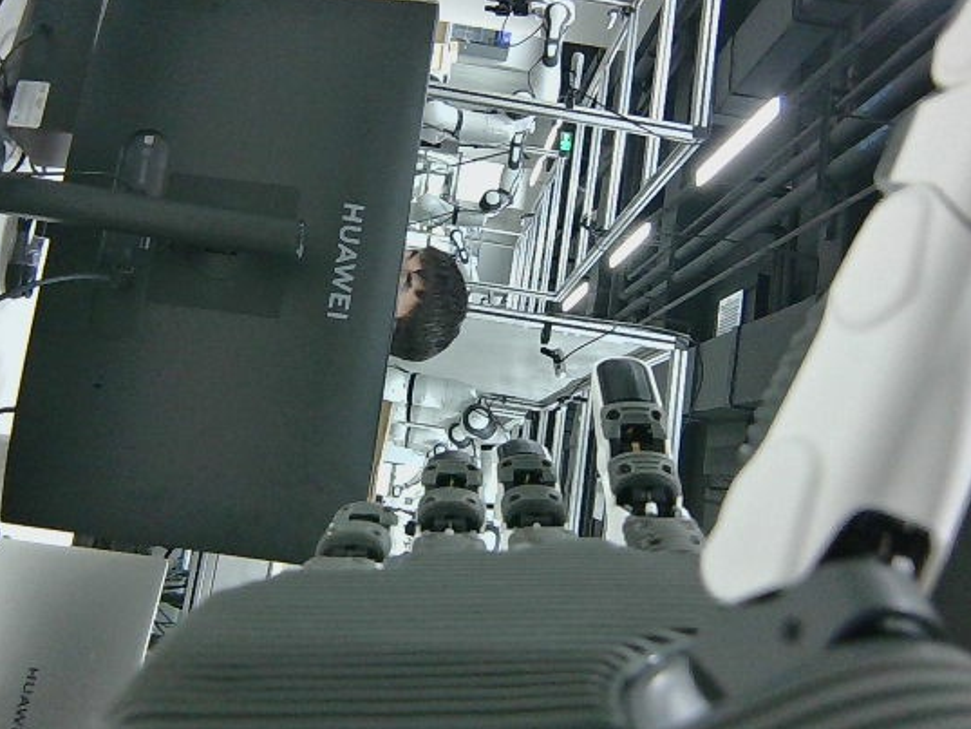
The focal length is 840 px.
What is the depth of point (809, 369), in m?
0.09
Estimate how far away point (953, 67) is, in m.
0.10
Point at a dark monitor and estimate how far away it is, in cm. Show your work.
Pixel: (197, 407)
Endpoints: (54, 240), (394, 290)
Apparent size = √((394 - 54)² + (290 - 240)²) = 344 px
Physical size ≈ 31.1 cm
Distance from the camera = focal length · physical size / apparent size = 840 · 31.1 / 344 = 75.9 cm
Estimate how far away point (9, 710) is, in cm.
82.3
